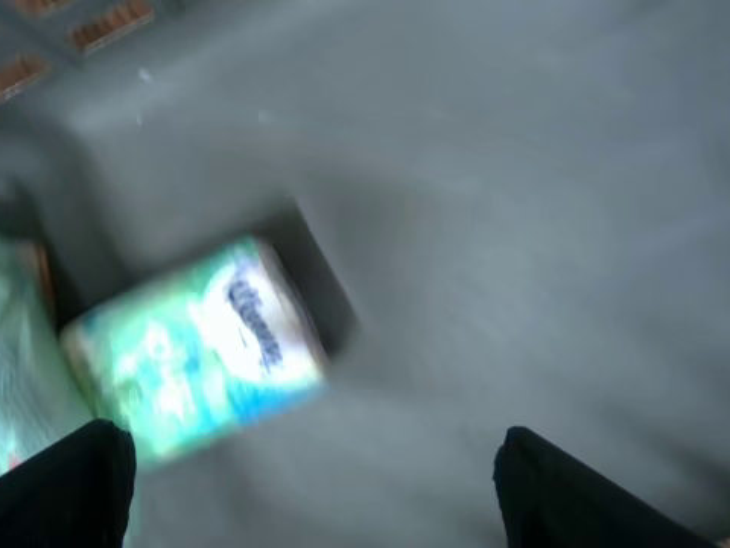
the teal packet at (196, 356) lateral displacement (inches):
1.3 to the left
the teal packet at (196, 356) distance along gripper axis (inches):
2.1
